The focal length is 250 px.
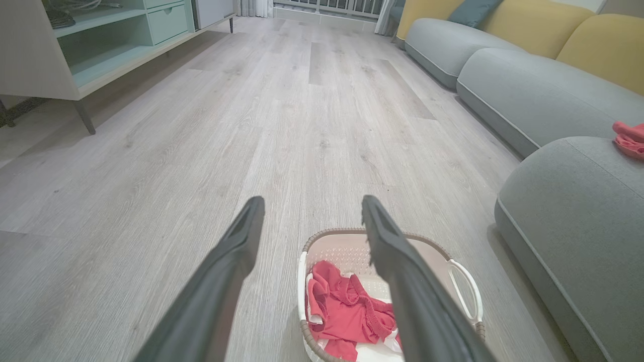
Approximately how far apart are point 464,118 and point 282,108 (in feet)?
3.578

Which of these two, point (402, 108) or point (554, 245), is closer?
point (554, 245)

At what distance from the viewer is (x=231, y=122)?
1.101m

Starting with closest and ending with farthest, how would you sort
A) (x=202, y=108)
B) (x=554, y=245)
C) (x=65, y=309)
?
1. (x=65, y=309)
2. (x=554, y=245)
3. (x=202, y=108)

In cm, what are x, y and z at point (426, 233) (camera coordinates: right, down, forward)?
(32.1, 18.3, 73.0)

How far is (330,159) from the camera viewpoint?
969mm

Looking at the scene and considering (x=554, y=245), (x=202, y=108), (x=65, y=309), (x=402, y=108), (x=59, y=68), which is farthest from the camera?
(x=402, y=108)

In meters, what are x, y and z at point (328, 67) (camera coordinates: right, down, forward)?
(0.073, -0.852, 1.976)

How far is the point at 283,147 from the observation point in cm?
99.6

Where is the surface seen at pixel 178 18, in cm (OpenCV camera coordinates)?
(-80.1, -88.0, 136.6)

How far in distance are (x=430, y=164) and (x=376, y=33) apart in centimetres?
335.4

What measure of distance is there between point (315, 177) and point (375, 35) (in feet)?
11.124

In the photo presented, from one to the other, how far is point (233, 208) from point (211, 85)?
969mm

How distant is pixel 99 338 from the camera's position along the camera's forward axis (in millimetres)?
436

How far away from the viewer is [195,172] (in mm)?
815

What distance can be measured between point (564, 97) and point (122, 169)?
167.0cm

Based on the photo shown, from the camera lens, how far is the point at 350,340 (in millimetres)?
464

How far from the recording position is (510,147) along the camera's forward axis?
1.246 meters

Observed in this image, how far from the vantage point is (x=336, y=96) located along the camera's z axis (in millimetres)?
1491

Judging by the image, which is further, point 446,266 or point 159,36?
point 159,36

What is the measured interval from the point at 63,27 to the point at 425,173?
132.9 centimetres

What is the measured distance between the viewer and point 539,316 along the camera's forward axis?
0.561 metres
